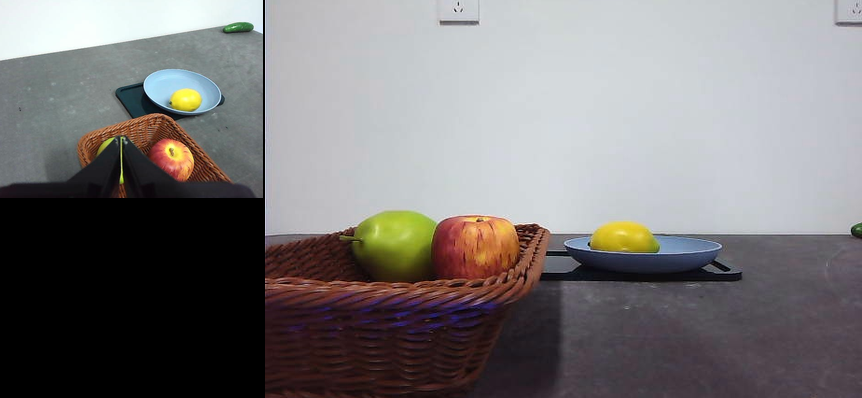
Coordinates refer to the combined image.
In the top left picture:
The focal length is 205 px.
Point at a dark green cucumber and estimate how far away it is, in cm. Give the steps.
Location: (238, 27)
Opposite edges: (222, 28), (253, 26)
Span in pixels = √((253 − 222)² + (28 − 26)²) = 31 px
True span ≈ 15.3 cm
Depth = focal length × true span / span in pixels = 205 × 15.3 / 31 = 101.2 cm
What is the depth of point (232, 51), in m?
0.814
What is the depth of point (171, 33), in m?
0.929
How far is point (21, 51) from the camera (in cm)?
70.8
